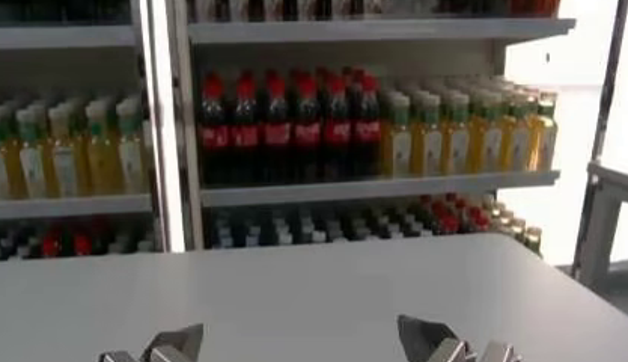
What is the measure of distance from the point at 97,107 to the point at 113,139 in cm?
7.6

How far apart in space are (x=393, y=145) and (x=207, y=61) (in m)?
0.58

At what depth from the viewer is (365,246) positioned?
0.63 metres

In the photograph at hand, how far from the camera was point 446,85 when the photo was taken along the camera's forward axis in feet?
4.44

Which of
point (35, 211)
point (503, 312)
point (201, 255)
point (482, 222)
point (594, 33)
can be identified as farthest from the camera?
point (594, 33)

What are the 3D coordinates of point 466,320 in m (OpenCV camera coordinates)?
(0.141, 0.129, 0.460)

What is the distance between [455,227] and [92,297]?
0.94 meters

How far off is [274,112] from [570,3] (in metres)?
1.20

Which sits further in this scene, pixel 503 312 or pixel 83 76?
pixel 83 76

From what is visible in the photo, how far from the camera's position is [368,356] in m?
0.40

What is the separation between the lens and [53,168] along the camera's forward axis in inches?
42.86

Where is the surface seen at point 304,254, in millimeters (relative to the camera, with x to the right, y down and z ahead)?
(-12, 90, 607)

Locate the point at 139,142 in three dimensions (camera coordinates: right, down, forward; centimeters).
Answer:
(-38.9, -8.4, 110.1)

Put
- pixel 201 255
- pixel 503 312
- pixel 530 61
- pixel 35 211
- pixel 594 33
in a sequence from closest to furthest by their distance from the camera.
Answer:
1. pixel 503 312
2. pixel 201 255
3. pixel 35 211
4. pixel 530 61
5. pixel 594 33

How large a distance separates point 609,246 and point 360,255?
0.77 metres

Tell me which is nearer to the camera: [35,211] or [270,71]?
[35,211]

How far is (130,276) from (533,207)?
68.30 inches

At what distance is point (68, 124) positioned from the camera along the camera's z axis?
108.2cm

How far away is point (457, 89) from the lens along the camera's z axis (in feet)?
4.26

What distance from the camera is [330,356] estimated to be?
40.3cm

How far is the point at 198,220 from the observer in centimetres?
111.3

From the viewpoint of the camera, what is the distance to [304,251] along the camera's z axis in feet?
2.01

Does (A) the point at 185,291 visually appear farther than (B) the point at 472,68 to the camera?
No
